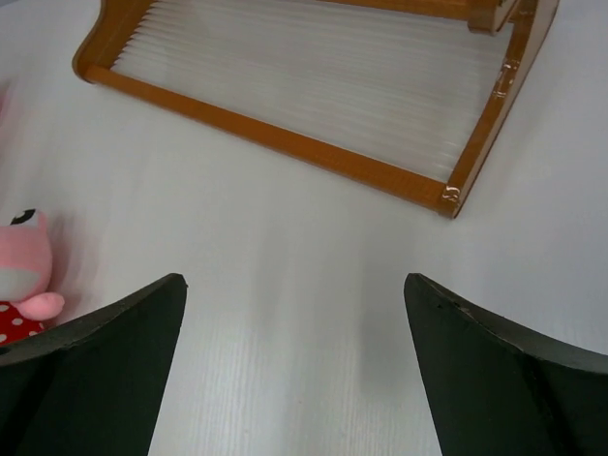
Who's closer to the camera, the spot at pixel 592,404 or the spot at pixel 121,242? Answer: The spot at pixel 592,404
Who's closer to the camera, the spot at pixel 578,281 or the spot at pixel 264,91? Answer: The spot at pixel 578,281
Who's closer to the camera, the spot at pixel 248,110 or the spot at pixel 469,241? Answer: The spot at pixel 469,241
Say whether the spot at pixel 221,97 is located less than 8 inches from the camera that shot this. (yes/no) Answer: No
What's the as-the-crow-flies distance from the spot at pixel 221,97 to the spot at pixel 469,241 in inches? Answer: 11.2 inches
